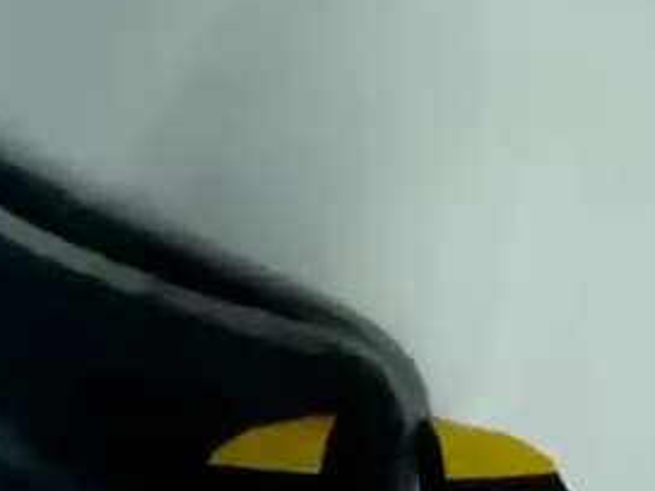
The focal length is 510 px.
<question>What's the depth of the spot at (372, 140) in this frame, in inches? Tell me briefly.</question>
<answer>Depth: 6.8 inches.</answer>
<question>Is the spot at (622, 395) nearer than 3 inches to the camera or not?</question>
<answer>No.</answer>
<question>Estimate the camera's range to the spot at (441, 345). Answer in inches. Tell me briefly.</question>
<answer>6.1 inches.</answer>
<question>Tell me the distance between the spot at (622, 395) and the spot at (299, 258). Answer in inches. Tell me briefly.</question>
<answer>~4.7 inches</answer>
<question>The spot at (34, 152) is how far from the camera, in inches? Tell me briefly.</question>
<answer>Depth: 6.7 inches.</answer>
